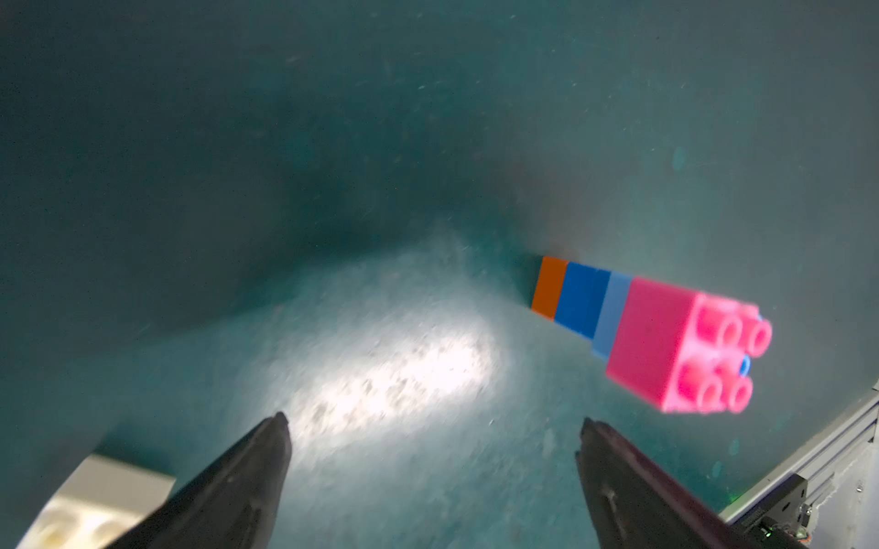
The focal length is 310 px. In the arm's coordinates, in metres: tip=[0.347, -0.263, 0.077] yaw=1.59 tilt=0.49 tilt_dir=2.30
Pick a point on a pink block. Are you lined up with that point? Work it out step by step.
Pink block: at (688, 334)
Where the gripper would land: (389, 356)
Gap right in the image ≈ 0.062 m
Gap up in the image ≈ 0.034 m
Image right, in the arm's axes = (cos(yaw), sin(yaw)) = (cos(1.59), sin(1.59)) = (-0.019, 1.000)
Image up, in the arm's axes = (-sin(yaw), cos(yaw)) = (-1.000, -0.019)
Move = gap right × image right + gap up × image up = 0.062 × (-0.019, 1.000) + 0.034 × (-1.000, -0.019) = (-0.035, 0.061) m
Target = tip + move = (0.347, -0.263) + (-0.035, 0.061) = (0.312, -0.202) m
Length of the move = √((-0.035)² + 0.061²) = 0.070 m
Lined up (within 0.02 m)? 0.070 ≥ 0.02, so no
